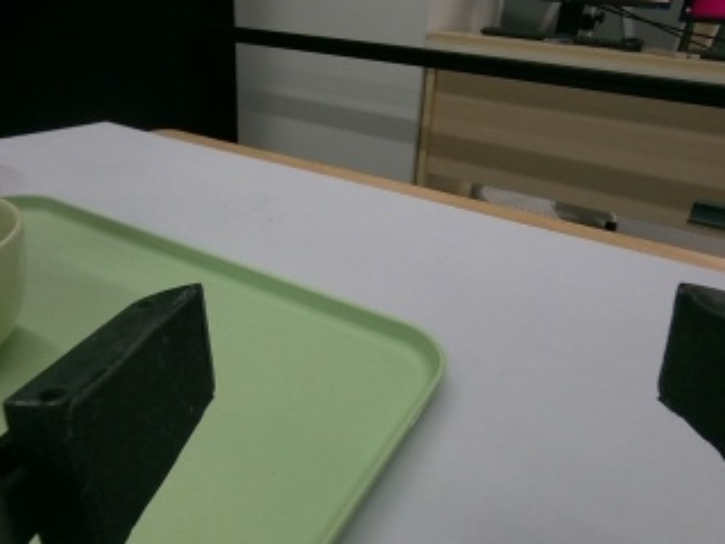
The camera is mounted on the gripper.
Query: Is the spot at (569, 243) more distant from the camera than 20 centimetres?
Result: yes
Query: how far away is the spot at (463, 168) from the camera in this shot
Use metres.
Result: 1.480 metres
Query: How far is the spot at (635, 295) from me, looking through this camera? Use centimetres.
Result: 33.1 centimetres
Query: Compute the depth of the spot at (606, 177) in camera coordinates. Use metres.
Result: 1.284 metres
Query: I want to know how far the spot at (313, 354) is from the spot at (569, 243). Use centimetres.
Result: 26.3 centimetres
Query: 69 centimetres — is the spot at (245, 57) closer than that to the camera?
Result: no
